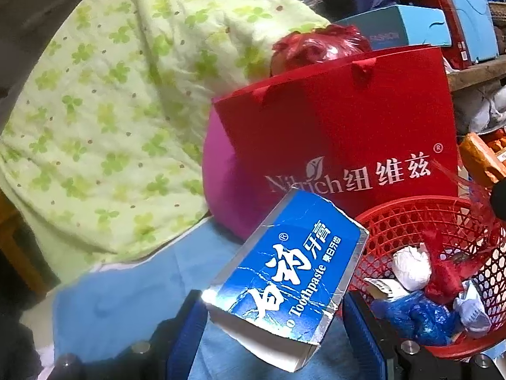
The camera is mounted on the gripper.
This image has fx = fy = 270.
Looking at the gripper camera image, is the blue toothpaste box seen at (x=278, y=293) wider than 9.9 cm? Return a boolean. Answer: False
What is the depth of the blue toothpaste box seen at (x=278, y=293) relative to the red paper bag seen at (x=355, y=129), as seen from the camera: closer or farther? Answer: Closer
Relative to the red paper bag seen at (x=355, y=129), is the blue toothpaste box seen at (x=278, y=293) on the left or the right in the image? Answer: Left
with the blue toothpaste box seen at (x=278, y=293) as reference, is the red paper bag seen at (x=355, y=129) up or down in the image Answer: Up
